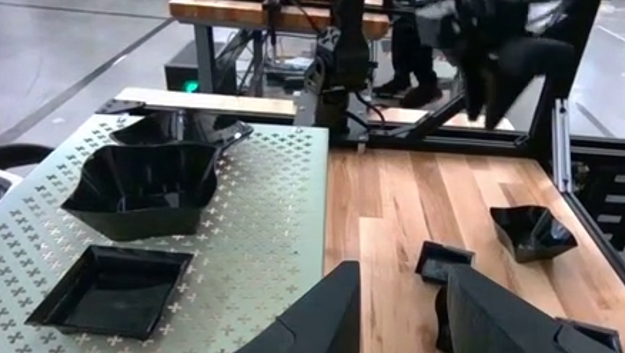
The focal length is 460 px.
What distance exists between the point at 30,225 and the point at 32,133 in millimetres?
2648

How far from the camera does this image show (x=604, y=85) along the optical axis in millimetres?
3224

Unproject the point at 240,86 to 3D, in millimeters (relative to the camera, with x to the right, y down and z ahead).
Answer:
(-383, -488, 2637)

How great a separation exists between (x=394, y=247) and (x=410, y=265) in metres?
0.03

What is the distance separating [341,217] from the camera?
0.61 m

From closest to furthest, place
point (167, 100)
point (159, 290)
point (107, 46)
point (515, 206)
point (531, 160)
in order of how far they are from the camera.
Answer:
point (159, 290)
point (515, 206)
point (531, 160)
point (167, 100)
point (107, 46)

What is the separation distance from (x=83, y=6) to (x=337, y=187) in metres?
5.19

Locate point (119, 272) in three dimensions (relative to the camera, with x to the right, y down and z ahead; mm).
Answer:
(-111, 56, 281)

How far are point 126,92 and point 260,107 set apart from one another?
0.25 metres

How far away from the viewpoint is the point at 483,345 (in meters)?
0.08

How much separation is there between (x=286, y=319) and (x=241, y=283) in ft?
0.72

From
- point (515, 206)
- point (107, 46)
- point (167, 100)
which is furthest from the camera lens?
point (107, 46)

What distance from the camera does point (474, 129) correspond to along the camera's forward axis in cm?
80.2

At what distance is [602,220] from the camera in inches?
31.00

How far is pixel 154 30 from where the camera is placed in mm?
4439

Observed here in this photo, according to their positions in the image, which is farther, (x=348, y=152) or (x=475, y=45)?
(x=348, y=152)

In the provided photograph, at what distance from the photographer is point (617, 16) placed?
5.00m

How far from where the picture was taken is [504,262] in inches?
20.86

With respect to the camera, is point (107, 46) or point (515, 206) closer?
point (515, 206)

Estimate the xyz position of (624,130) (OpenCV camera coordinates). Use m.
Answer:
(1.860, -0.280, 2.563)

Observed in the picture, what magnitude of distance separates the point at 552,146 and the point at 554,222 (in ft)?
0.71

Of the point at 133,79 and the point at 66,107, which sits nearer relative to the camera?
the point at 66,107

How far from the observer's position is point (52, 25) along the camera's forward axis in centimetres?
443.1
